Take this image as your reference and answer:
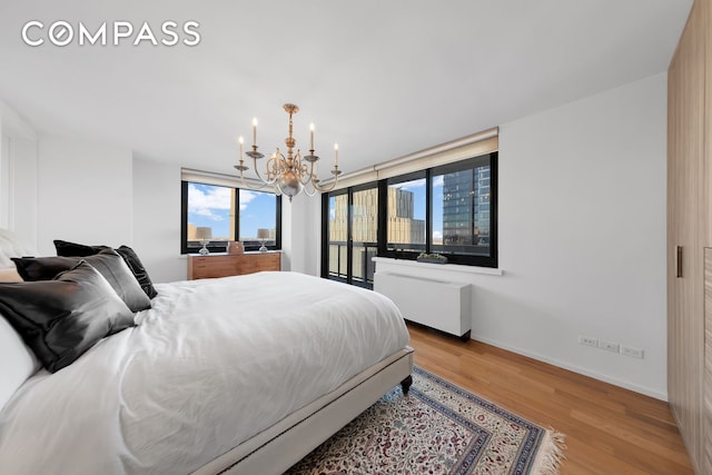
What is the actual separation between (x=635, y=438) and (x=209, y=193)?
568 cm

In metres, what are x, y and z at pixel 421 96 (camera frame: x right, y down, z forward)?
(0.55, -1.19, 2.05)

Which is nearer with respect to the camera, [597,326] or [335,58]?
[335,58]

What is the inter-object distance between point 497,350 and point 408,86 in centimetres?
269

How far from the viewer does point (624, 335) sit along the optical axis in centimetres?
194

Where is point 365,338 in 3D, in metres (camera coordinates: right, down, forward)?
(0.06, 0.64, 1.54)

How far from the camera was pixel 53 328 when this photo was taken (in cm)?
87

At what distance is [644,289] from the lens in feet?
6.10

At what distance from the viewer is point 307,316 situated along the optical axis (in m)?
1.40

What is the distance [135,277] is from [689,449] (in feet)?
11.4

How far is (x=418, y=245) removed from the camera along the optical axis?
141 inches

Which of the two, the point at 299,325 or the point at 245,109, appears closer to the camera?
the point at 299,325

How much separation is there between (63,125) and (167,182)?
1.33 m

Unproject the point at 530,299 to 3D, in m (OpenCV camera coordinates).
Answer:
(1.73, 0.62, 2.41)

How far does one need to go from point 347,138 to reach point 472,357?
274 centimetres

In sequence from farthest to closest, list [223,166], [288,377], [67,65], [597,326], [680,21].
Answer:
[223,166]
[597,326]
[67,65]
[680,21]
[288,377]

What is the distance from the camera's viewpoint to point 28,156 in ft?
9.09

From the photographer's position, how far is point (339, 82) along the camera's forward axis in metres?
1.87

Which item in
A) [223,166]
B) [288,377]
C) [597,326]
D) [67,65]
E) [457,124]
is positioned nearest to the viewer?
[288,377]

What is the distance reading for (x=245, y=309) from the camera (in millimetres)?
1486

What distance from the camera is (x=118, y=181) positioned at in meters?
3.25

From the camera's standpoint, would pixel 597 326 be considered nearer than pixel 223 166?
Yes

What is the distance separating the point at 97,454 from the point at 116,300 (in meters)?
0.75
